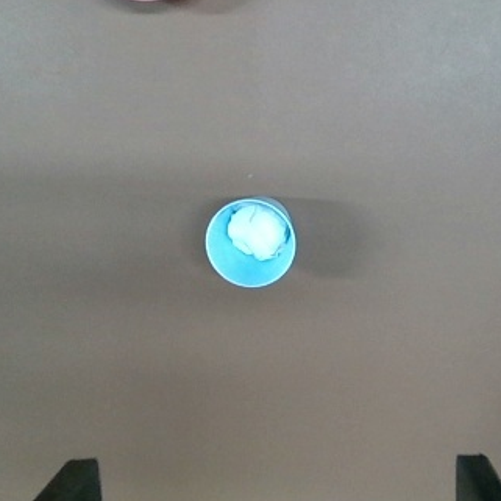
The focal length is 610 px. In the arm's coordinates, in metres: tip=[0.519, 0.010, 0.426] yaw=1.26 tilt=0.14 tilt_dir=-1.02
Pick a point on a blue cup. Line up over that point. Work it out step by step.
Blue cup: pixel (248, 234)
Spot straight below the gripper: (346, 207)
Gap right in the image ≈ -0.091 m
Gap up in the image ≈ -0.024 m
Image right, in the arm's axes = (cos(yaw), sin(yaw)) = (cos(1.26), sin(1.26)) = (0.306, 0.952)
Image up, in the arm's axes = (-sin(yaw), cos(yaw)) = (-0.952, 0.306)
Move = gap right · image right + gap up · image up = -0.091 · (0.306, 0.952) + (-0.024) · (-0.952, 0.306) = (-0.005, -0.094) m
Target = tip + move = (0.519, 0.010) + (-0.005, -0.094) = (0.514, -0.084) m
Distance to move = √((-0.005)² + (-0.094)²) = 0.094 m
Already lined up (within 0.02 m)? 0.094 ≥ 0.02, so no
